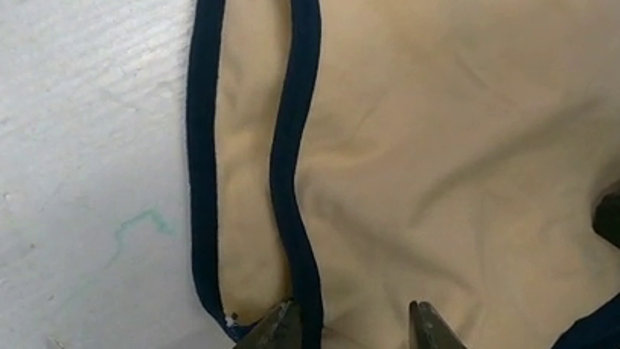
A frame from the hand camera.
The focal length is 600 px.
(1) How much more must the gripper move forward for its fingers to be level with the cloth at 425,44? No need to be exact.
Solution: Roughly 72 millimeters.
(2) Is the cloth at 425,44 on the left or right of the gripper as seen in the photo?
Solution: Easy: right.
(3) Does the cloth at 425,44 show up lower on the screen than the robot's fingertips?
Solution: No.
